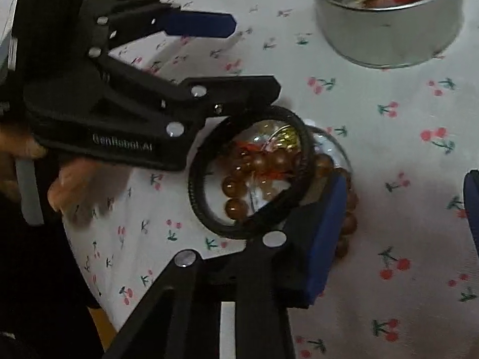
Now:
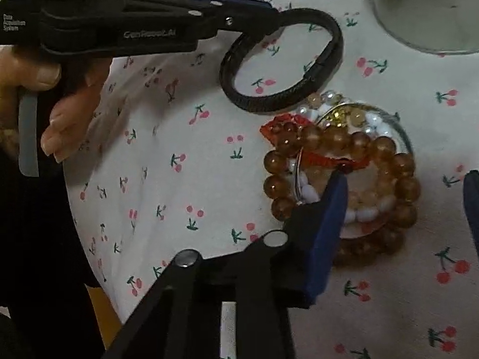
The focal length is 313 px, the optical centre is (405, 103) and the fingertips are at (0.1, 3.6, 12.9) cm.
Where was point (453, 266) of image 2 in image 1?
[395, 263]
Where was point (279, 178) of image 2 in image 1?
[236, 201]
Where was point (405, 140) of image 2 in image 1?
[344, 155]
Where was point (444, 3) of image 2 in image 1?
[379, 23]
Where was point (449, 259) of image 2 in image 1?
[391, 257]
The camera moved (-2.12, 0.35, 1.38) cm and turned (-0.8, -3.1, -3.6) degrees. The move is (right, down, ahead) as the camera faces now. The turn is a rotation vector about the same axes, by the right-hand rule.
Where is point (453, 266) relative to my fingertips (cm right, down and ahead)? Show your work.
In image 1: (395, 263)
Lens distortion: too large to triangulate
Depth ≈ 11.3 cm
Right of the camera ≈ 1.9 cm
Down from the camera ≈ 6.6 cm
From the fingertips = (right, down, depth) − fingertips = (1.9, 6.6, 11.3) − (0.1, 3.6, 12.9) = (1.8, 3.0, -1.6) cm
If I closed now, would that point be between the fingertips? no
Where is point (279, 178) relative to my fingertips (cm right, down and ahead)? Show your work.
In image 1: (236, 201)
Lens distortion: too large to triangulate
Depth ≈ 13.1 cm
Right of the camera ≈ -5.8 cm
Down from the camera ≈ 3.4 cm
From the fingertips = (right, down, depth) − fingertips = (-5.8, 3.4, 13.1) − (0.1, 3.6, 12.9) = (-5.9, -0.2, 0.2) cm
If I closed now, would that point be between the fingertips? no
